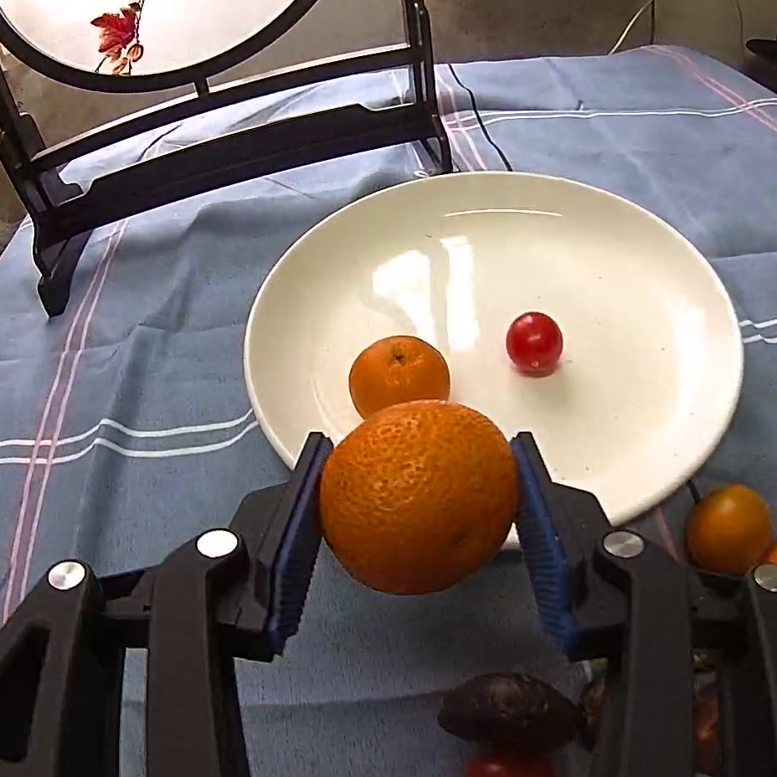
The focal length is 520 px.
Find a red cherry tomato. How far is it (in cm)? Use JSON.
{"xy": [534, 342], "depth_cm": 24.2}
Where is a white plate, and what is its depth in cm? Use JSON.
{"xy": [446, 259], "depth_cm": 32.2}
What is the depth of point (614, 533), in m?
0.079
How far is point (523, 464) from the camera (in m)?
0.106
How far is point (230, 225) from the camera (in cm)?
38.4
